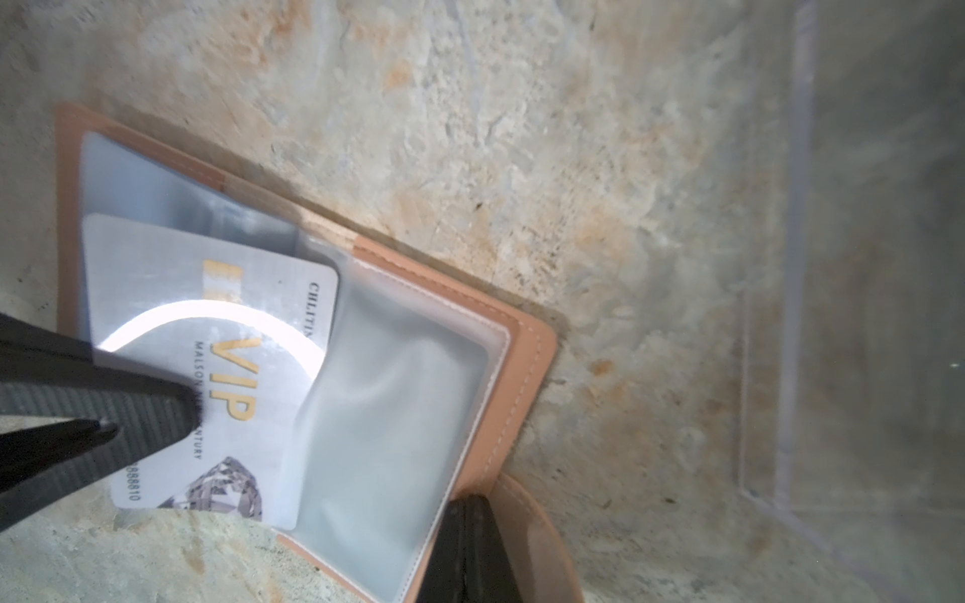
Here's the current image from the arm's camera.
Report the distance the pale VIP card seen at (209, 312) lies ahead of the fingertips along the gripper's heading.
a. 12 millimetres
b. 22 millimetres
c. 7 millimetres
b. 22 millimetres
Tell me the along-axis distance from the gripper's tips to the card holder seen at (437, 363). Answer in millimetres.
14 millimetres
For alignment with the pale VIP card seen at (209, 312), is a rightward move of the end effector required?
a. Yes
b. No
b. No
